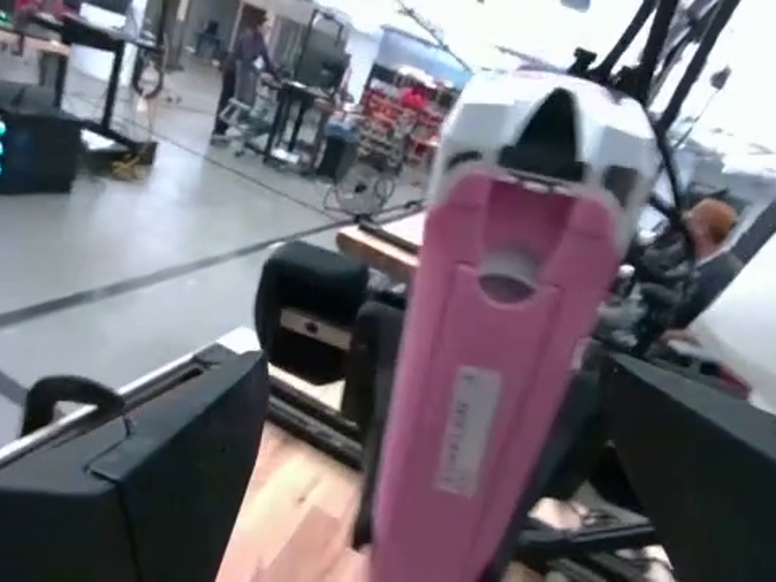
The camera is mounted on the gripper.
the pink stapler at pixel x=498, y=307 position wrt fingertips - right 0.01 metres, up 0.02 metres, forward 0.00 metres
